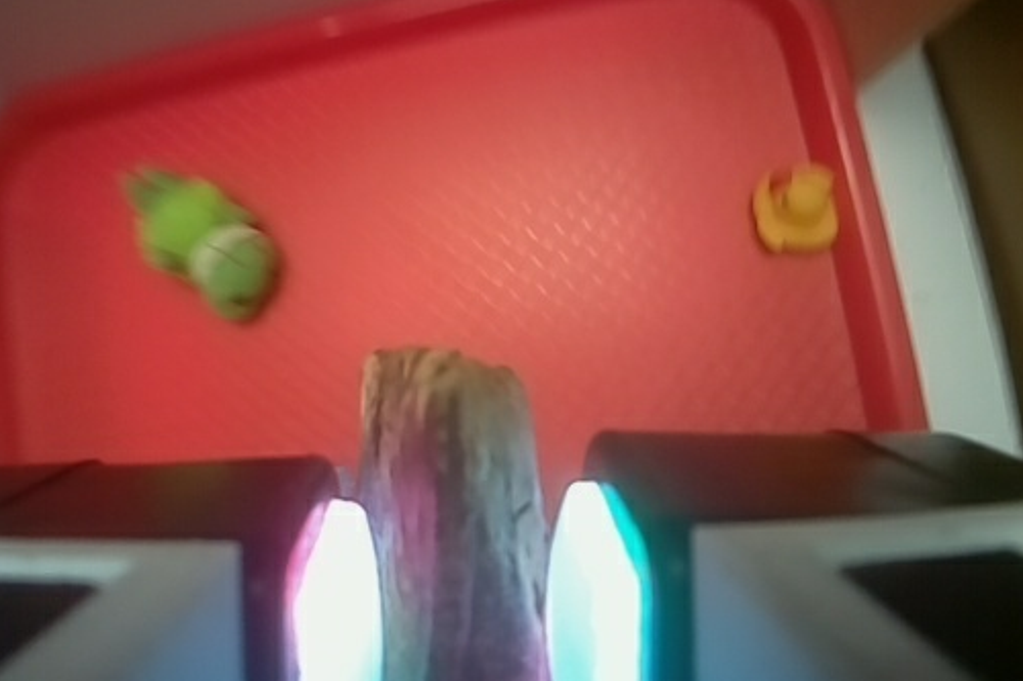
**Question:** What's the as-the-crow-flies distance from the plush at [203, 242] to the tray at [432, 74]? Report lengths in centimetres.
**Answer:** 12cm

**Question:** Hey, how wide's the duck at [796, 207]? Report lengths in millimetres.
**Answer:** 28mm

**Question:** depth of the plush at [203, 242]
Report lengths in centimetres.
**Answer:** 27cm

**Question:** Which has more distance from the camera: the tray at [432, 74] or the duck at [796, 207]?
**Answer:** The tray

